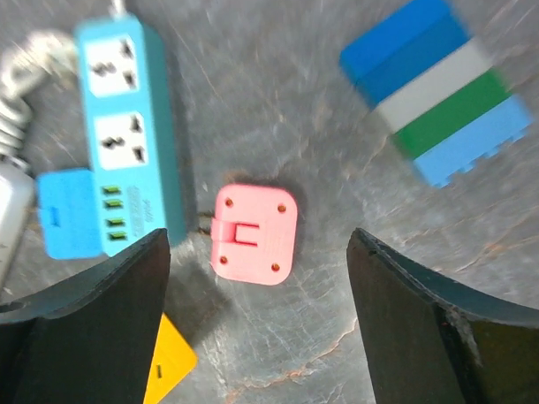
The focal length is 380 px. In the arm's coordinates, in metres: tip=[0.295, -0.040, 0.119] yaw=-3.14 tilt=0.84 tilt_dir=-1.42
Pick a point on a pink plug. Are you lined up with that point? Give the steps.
Pink plug: at (252, 232)
Going straight down, the gripper lands at: (286, 208)
Offset right in the picture ~ -0.023 m
Offset up in the picture ~ -0.016 m
Picture right, in the arm's axes = (cos(yaw), sin(yaw)) = (cos(-3.14), sin(-3.14)) = (-1.000, -0.002)
Picture up, in the arm's axes = (-sin(yaw), cos(yaw)) = (0.002, -1.000)
Move = offset right * picture right + offset up * picture up = -0.023 * (-1.000, -0.002) + (-0.016) * (0.002, -1.000) = (0.023, 0.016) m
Goal = tip + move = (0.295, -0.040) + (0.023, 0.016) = (0.318, -0.024) m
Length of the move = sqrt(0.023**2 + 0.016**2) = 0.028 m
Lined up (within 0.02 m)? 0.028 >= 0.02, so no
